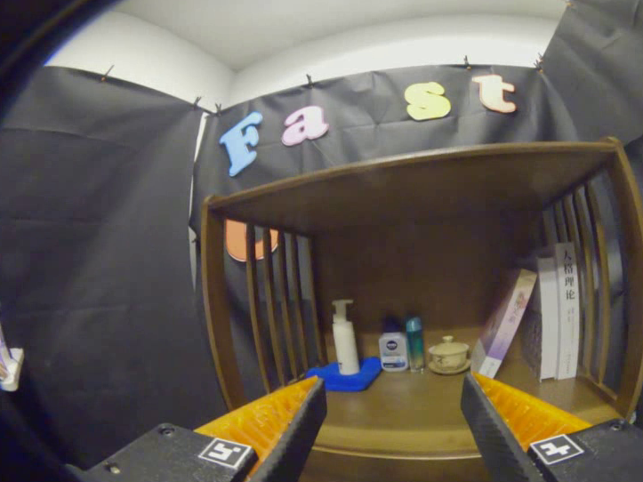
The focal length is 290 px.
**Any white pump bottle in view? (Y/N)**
Y.

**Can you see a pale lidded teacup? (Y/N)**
Y.

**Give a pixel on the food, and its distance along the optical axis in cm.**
I can't find the food in this picture.

